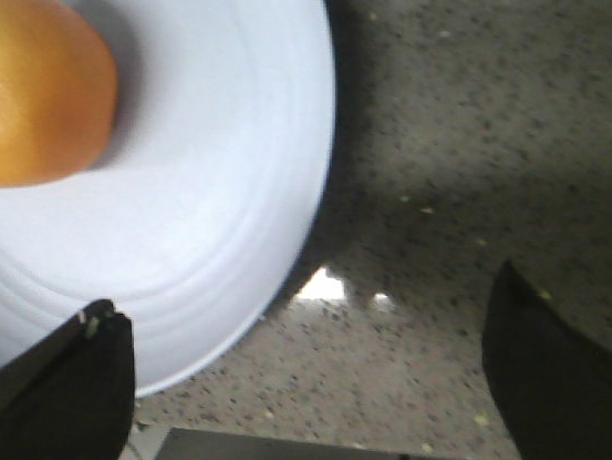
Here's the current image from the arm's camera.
(1) Which side of the image centre is crowded by the plate at pixel [209, 187], left or right?
Solution: Left
(2) In a list sorted by decreasing x-coordinate, would an object exactly at the image centre come before or after the plate at pixel [209, 187]?
Solution: Before
(3) Should someone push the orange at pixel [20, 88] rightward, as the camera sees it, to bring it within the gripper's reach?
Solution: Yes
